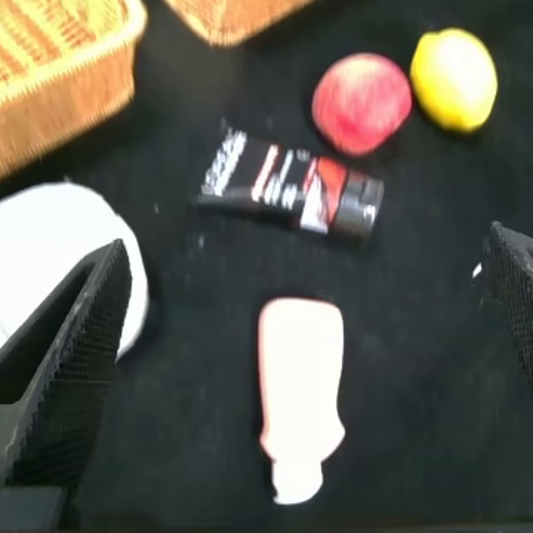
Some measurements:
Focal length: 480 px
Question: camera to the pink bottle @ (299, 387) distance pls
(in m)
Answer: 0.280 meters.

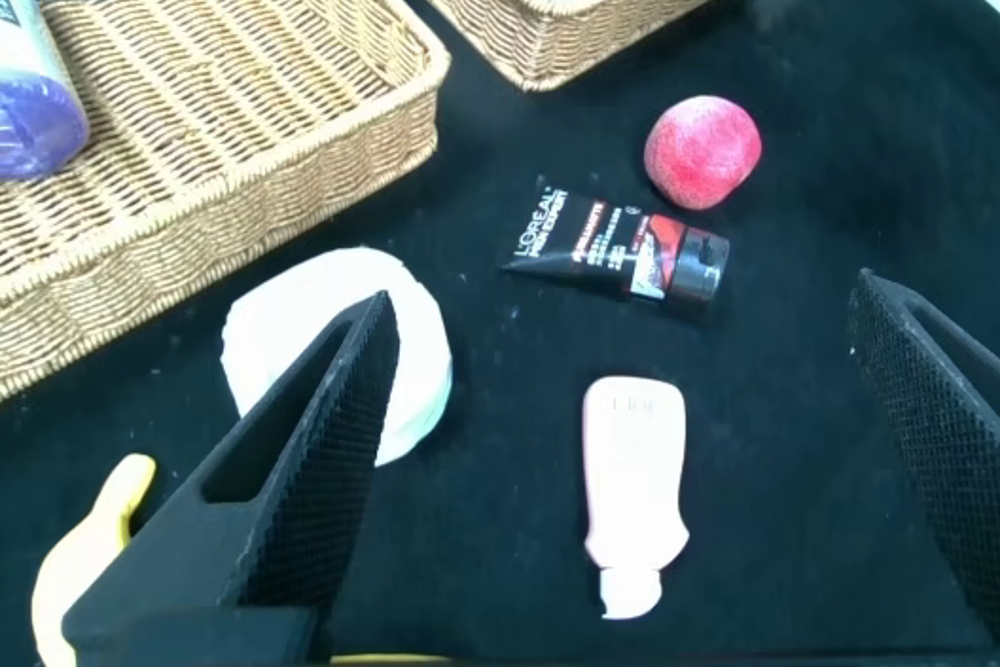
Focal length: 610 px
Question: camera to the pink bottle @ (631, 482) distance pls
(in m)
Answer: 0.299 meters.

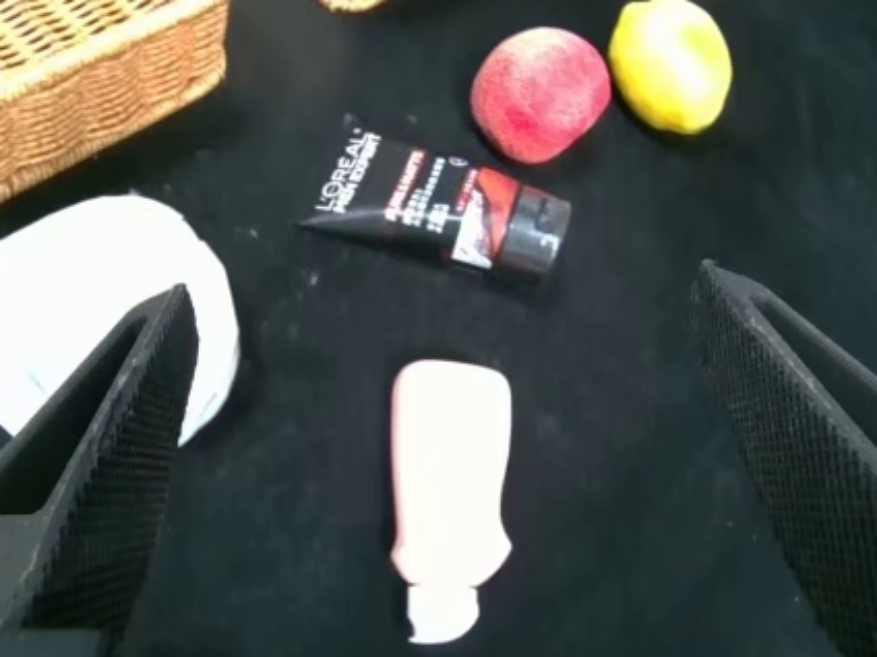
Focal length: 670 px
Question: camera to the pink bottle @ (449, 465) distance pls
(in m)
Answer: 0.281 meters.

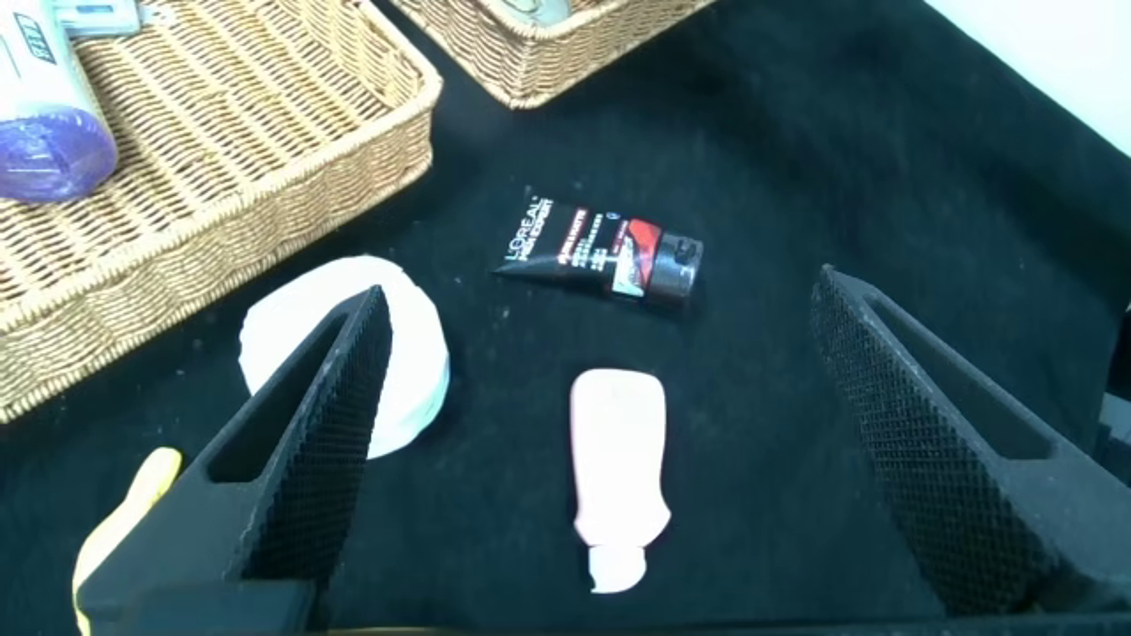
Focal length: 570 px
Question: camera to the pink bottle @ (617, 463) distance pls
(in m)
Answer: 0.302 meters.

